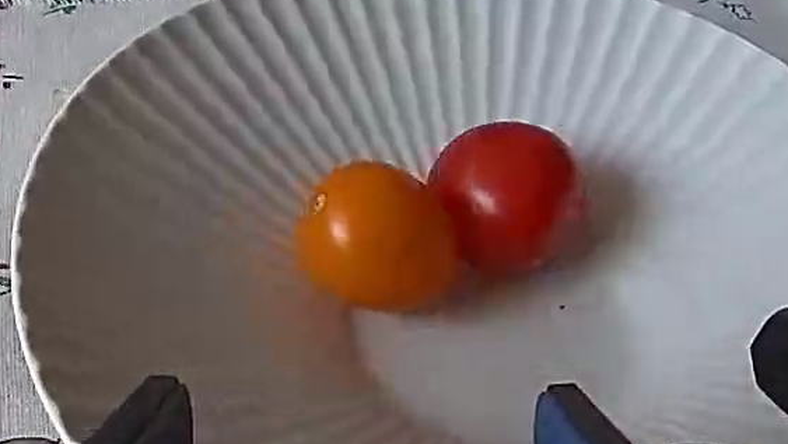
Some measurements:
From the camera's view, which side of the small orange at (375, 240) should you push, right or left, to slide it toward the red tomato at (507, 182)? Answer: left
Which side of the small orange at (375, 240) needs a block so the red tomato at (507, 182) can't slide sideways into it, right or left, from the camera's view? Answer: right
